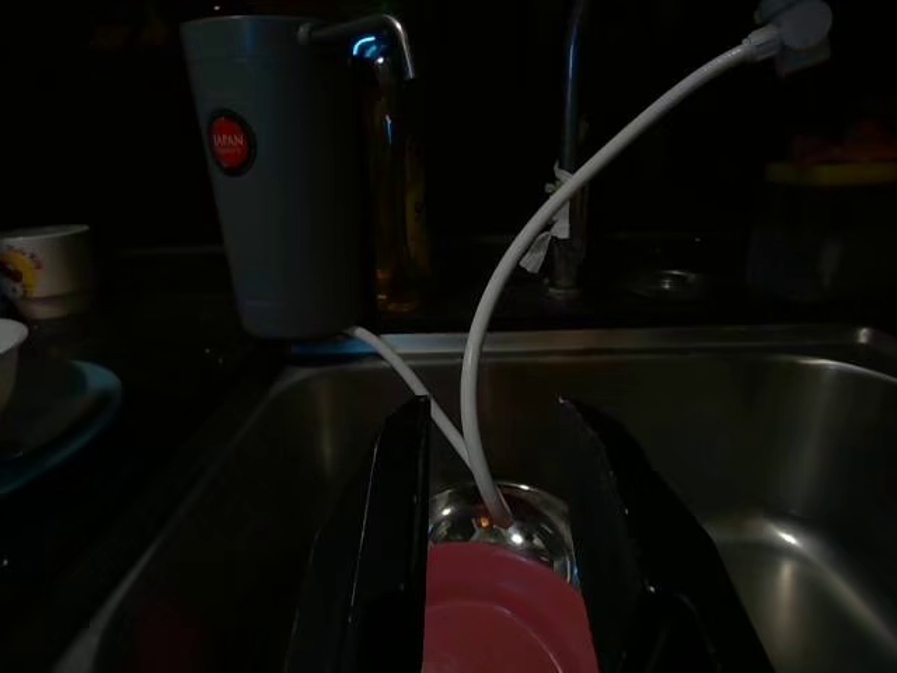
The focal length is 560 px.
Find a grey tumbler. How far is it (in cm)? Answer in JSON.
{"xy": [272, 97], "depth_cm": 41.3}
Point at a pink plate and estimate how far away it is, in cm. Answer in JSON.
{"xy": [502, 613], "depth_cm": 37.9}
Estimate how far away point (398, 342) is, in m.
0.499
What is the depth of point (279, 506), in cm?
41.8
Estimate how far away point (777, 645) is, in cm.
40.9
